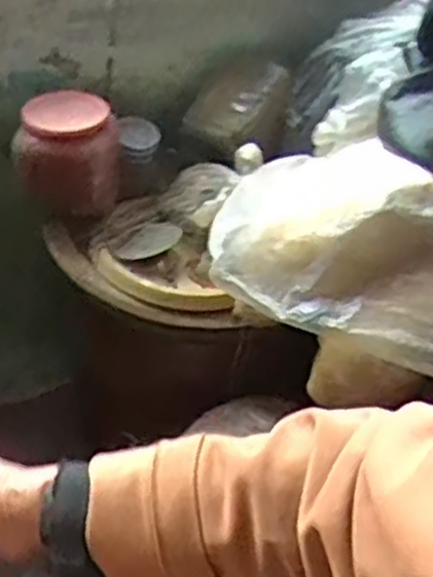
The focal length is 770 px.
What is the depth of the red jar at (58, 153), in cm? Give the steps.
Edge pixels: (65, 89), (65, 214)
True size ≈ 17.7 cm
Apparent size = 214 - 89 = 125 px
Distance = focal length · true size / apparent size = 770 · 17.7 / 125 = 109.0 cm
